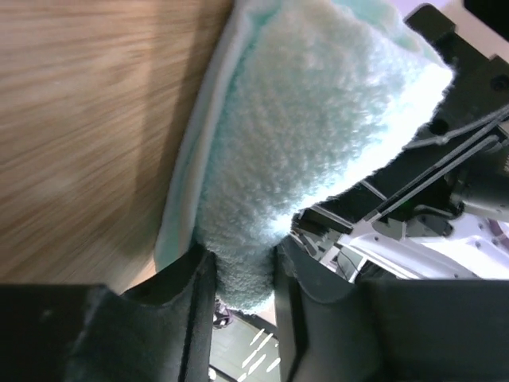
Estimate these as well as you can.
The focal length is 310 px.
viewer distance to the towel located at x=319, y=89 (m):
0.085
the towel left/right from fingers (m):
right: 0.021
